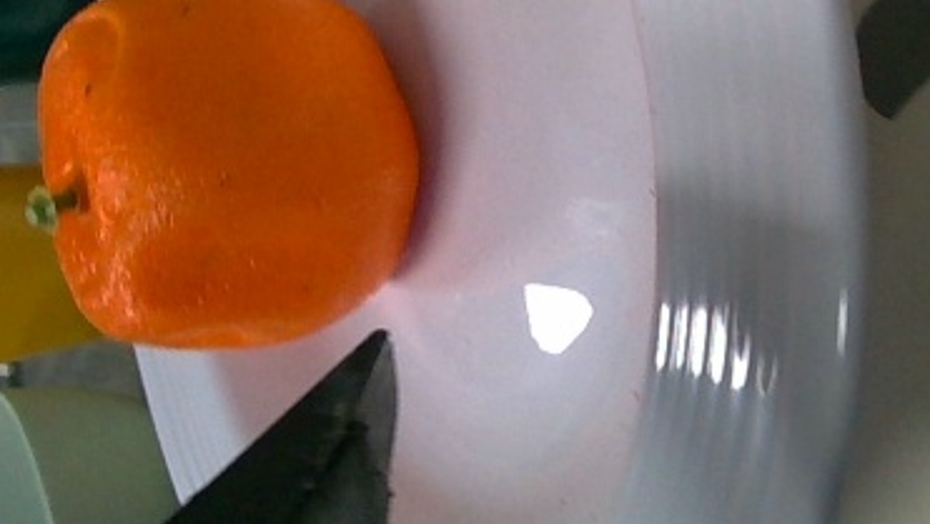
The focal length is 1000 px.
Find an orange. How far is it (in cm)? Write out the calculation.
Location: (226, 159)
Edge pixels: (41, 157), (419, 157)
Size in the image = 419 - 41 = 378 px
Physical size ≈ 6.4 cm
Distance from the camera = focal length * physical size / size in the image = 1000 * 6.4 / 378 = 16.9 cm
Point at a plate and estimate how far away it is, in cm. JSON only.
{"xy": [723, 21], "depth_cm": 10.1}
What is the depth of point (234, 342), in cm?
17.6
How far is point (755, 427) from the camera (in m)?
0.10
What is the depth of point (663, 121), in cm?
10.9
